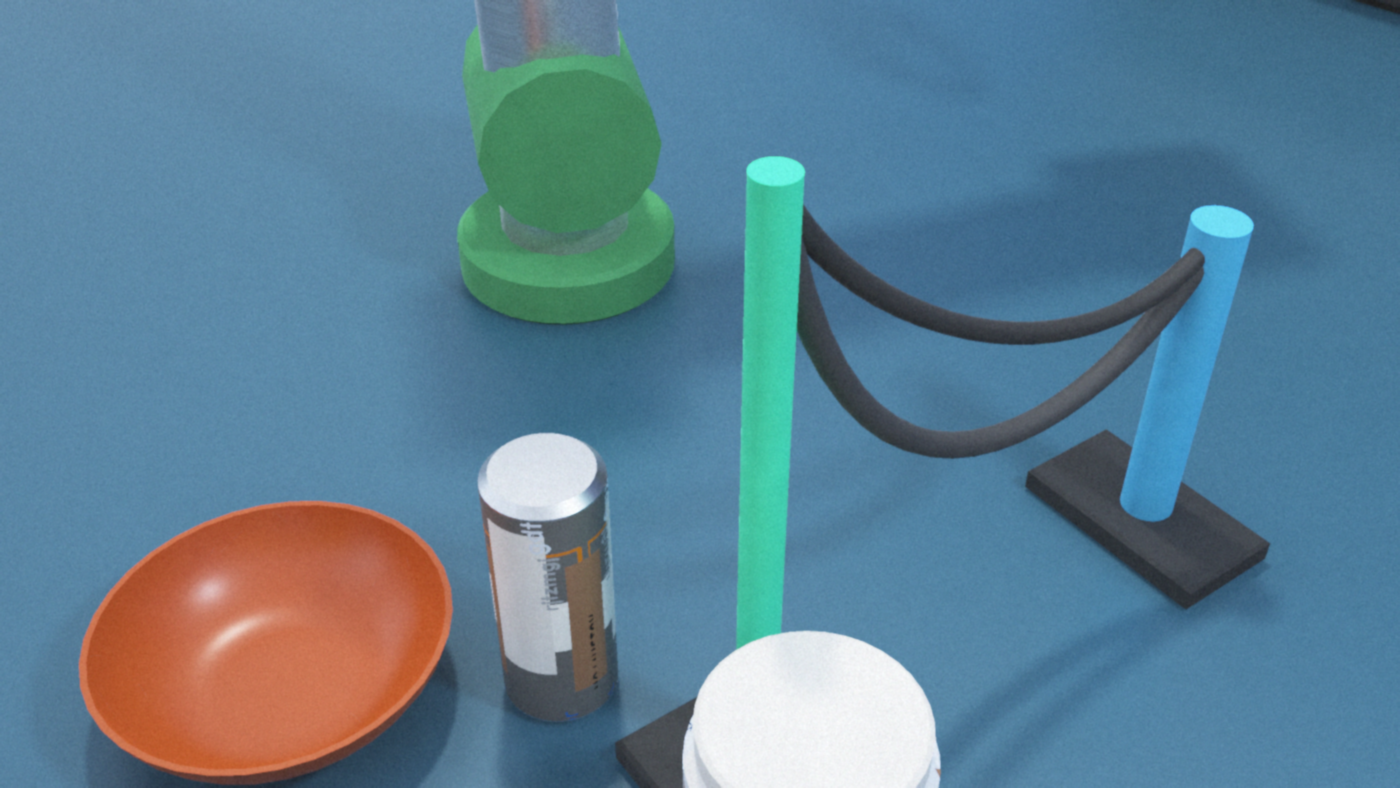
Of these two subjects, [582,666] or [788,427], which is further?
[582,666]

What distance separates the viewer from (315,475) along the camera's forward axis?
2.556 ft

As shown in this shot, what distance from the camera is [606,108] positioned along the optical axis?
0.81m

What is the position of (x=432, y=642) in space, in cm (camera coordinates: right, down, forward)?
(-12.2, 11.4, 65.0)

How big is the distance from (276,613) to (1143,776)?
1.353 ft

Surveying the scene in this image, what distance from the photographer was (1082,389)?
0.63 meters

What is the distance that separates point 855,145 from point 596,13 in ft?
1.05

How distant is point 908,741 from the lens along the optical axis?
0.48 metres

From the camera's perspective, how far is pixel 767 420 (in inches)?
19.75

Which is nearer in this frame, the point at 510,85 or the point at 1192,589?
the point at 1192,589

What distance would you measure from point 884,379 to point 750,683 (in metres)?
0.38

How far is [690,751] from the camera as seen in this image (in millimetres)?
495

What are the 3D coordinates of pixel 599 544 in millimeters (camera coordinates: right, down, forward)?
(-42, 63, 591)

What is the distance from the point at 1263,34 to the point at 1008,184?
1.188ft

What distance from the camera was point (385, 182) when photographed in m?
1.02

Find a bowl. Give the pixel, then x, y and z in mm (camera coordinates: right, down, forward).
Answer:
(266, 642), at (-208, 119, 680)

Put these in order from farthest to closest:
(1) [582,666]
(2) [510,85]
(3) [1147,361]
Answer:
(3) [1147,361] → (2) [510,85] → (1) [582,666]

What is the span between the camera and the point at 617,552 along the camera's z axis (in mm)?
733
